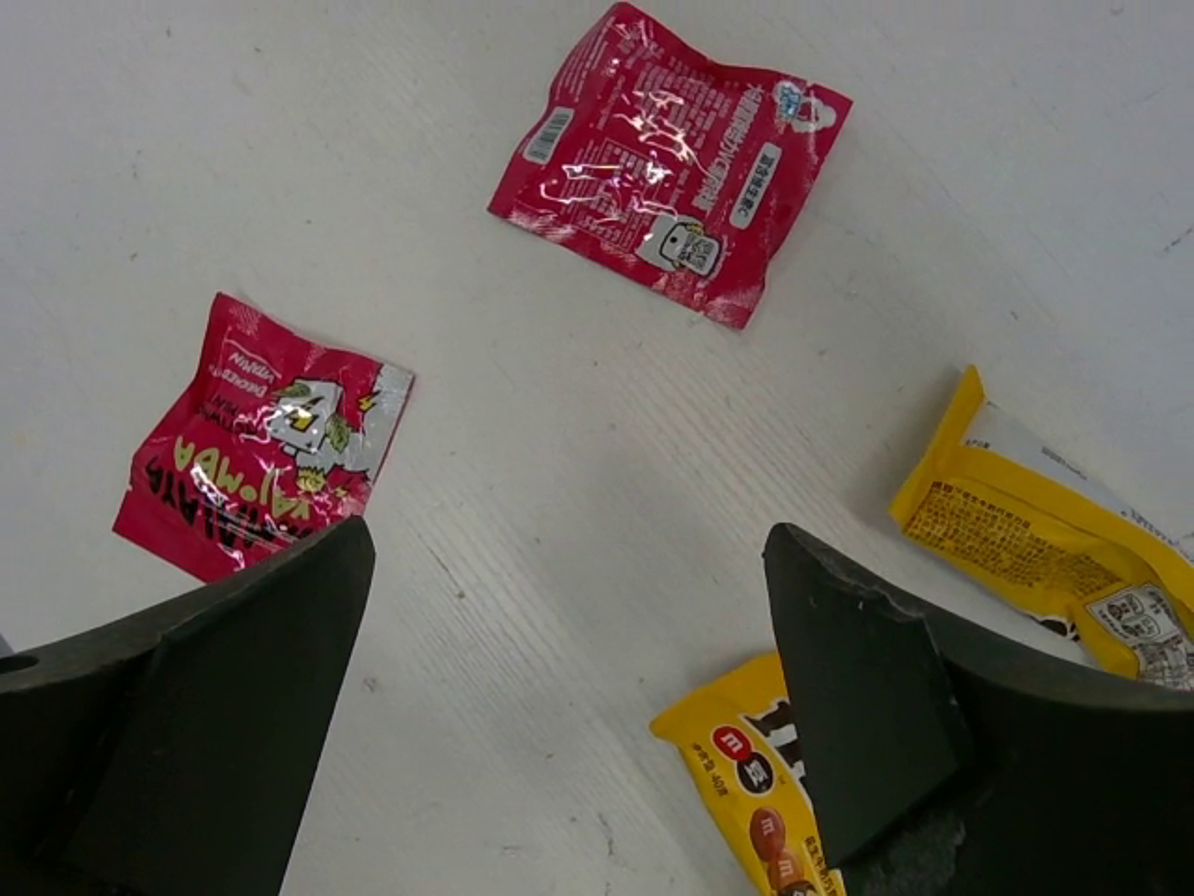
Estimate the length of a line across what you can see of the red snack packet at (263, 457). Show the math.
Real size ≈ 8.1 cm
Edges: (165, 416), (366, 501)
Size in pixels = sqrt((366 - 165)^2 + (501 - 416)^2) = 218 px
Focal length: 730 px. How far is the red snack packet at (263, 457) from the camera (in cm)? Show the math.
Depth = focal length * real size / size in pixels = 730 * 8.1 / 218 = 27.1 cm
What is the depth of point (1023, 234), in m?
0.257
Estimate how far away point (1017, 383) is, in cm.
25.7
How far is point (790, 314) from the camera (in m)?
0.263
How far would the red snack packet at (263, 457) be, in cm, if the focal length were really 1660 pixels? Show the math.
Depth = focal length * real size / size in pixels = 1660 * 8.1 / 218 = 61.7 cm
